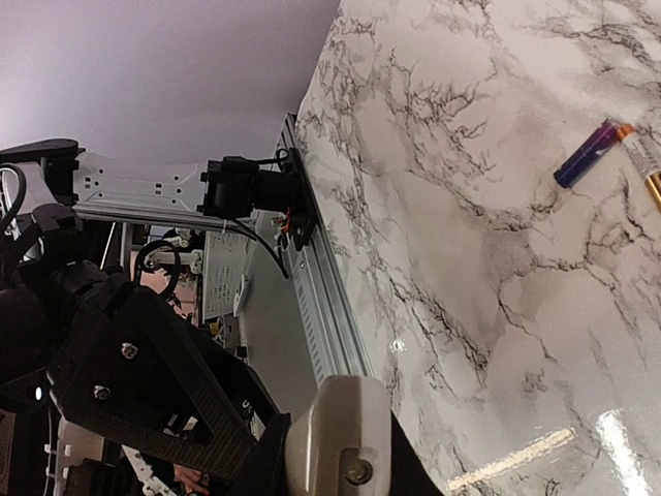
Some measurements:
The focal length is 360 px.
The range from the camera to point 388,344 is 29.1 centimetres.
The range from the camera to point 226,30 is 52.4 centimetres.
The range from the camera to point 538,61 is 16.5 centimetres.
